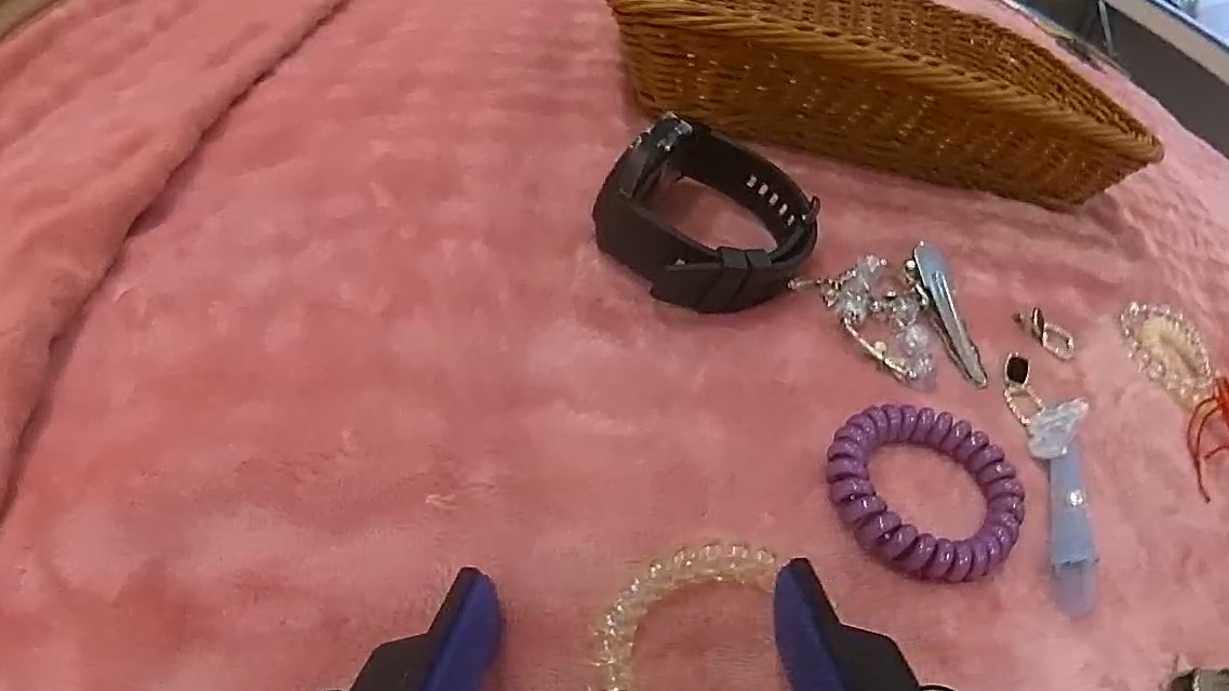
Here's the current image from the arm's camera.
Query: The black watch wider than 3.8in?
Result: No.
Query: Picture-wise, does getting the wicker basket at (745, 43) to the black watch require moving it down or up?
Result: Down.
